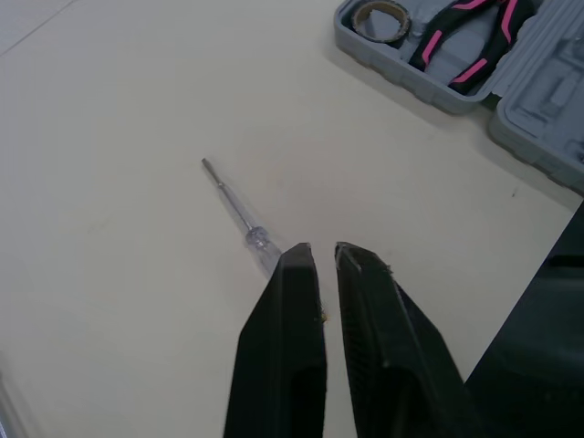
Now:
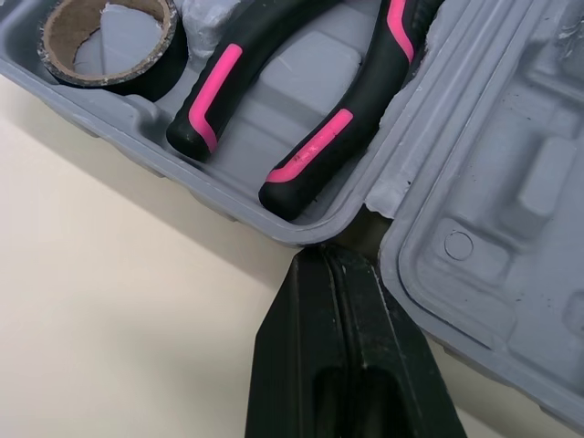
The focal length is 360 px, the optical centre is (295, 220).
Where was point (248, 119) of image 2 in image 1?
[436, 62]
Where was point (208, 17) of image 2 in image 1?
[424, 19]
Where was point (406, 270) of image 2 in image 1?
[507, 111]
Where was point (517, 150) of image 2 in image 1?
[551, 82]
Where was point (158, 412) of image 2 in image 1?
[400, 165]
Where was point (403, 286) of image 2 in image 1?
[506, 115]
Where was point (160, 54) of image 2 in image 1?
[404, 32]
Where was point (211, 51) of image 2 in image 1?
[421, 33]
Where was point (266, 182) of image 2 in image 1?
[452, 82]
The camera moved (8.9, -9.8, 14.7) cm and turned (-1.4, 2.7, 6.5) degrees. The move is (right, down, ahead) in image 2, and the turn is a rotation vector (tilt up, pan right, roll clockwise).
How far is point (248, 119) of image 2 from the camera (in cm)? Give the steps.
Same point in image 1: (436, 62)
Lens distortion: small
With the camera's turn undone = (436, 62) rotated by (1.4, -2.7, -6.5) degrees = (399, 40)
Disparity in x = 399 - 248 = 151 px
Pixels from centre = 399 - 295 = 104 px
Depth = (focal length * move right - pixels from centre * move ahead) / disparity = (360 * 8.9 - 104 * 14.7) / 151 = (3204 - 1528.8) / 151 = 1675.2 / 151 = 11.1 cm
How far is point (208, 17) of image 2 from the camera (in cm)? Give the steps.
Same point in image 1: (424, 19)
Lens distortion: small
With the camera's turn undone = (424, 19) rotated by (1.4, -2.7, -6.5) degrees = (383, -2)
Disparity in x = 383 - 208 = 175 px
Pixels from centre = 383 - 295 = 88 px
Depth = (focal length * move right - pixels from centre * move ahead) / disparity = (360 * 8.9 - 88 * 14.7) / 175 = (3204 - 1293.6) / 175 = 1910.4 / 175 = 10.9 cm
